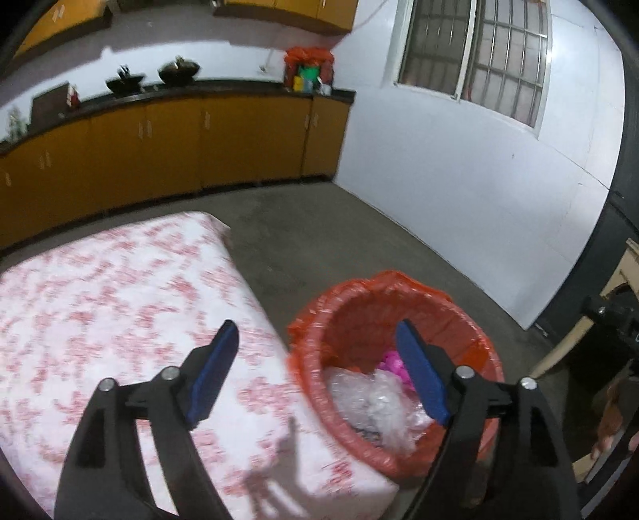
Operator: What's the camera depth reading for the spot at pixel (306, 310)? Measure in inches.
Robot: 12.2
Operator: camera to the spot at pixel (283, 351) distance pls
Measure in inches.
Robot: 10.2
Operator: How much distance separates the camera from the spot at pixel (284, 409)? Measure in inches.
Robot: 7.8
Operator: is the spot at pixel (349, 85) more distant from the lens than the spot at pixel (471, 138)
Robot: yep
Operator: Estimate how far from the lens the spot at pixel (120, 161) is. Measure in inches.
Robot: 41.4
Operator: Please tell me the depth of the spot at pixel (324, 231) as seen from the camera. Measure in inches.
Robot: 57.4
